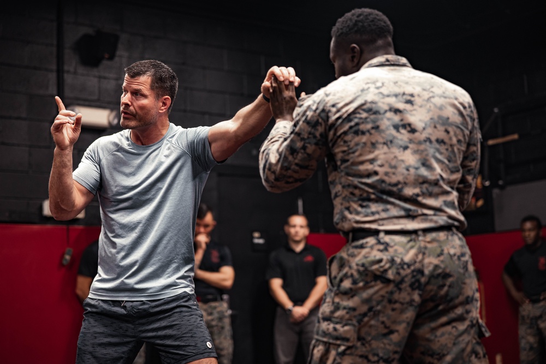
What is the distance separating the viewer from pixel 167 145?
271 cm

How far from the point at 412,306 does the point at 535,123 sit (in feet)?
20.9

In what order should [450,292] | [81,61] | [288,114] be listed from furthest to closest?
[81,61]
[288,114]
[450,292]

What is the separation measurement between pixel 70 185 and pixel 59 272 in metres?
3.23

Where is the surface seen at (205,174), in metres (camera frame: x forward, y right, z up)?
(2.74, -0.29, 0.03)

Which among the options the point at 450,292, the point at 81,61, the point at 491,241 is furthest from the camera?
the point at 491,241

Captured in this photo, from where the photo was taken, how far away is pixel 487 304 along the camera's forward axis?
7.35 metres

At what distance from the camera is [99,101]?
20.4 ft

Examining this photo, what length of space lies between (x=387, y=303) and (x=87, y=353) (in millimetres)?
1207

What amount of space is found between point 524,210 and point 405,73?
5904 mm

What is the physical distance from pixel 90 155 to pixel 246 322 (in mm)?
4363

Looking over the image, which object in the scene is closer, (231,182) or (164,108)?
(164,108)

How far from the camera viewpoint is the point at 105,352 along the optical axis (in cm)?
241

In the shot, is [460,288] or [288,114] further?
[288,114]

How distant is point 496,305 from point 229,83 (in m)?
3.87

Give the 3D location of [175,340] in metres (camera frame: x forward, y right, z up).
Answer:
(2.42, -0.37, -0.59)

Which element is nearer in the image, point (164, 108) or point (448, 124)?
point (448, 124)

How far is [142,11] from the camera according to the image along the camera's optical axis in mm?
6613

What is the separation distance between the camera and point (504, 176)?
771cm

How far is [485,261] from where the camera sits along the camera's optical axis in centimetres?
747

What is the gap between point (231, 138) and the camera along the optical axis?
262 centimetres

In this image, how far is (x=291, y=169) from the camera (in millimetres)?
2057

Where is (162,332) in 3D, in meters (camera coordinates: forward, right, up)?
(2.44, -0.42, -0.57)
